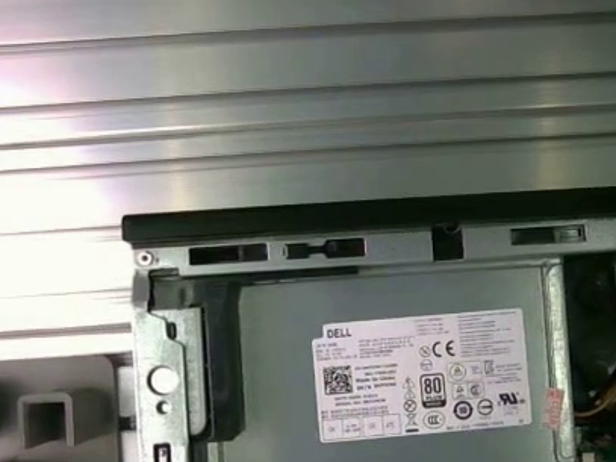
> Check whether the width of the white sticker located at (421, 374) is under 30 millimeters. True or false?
False.
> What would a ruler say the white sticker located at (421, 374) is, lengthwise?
76 millimeters.
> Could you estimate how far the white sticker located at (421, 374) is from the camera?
216 millimeters.
